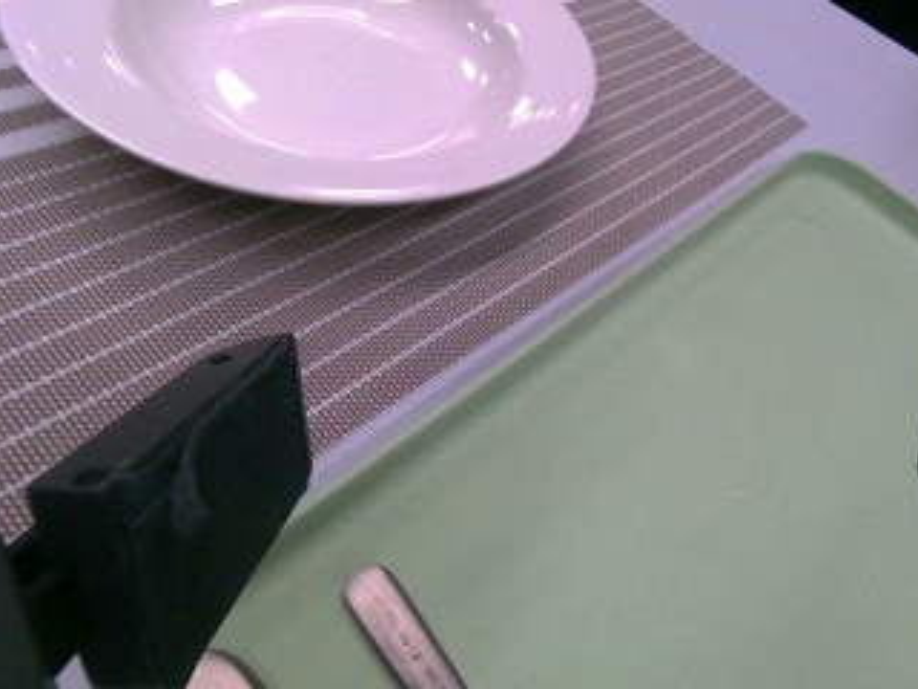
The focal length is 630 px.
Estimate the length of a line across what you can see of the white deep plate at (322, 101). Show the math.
Physical size ≈ 17.7 cm
Edges: (55, 101), (589, 101)
Size in pixels = 589 - 55 = 534 px
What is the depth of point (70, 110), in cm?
18.0
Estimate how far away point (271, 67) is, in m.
0.26
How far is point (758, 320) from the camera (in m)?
0.25
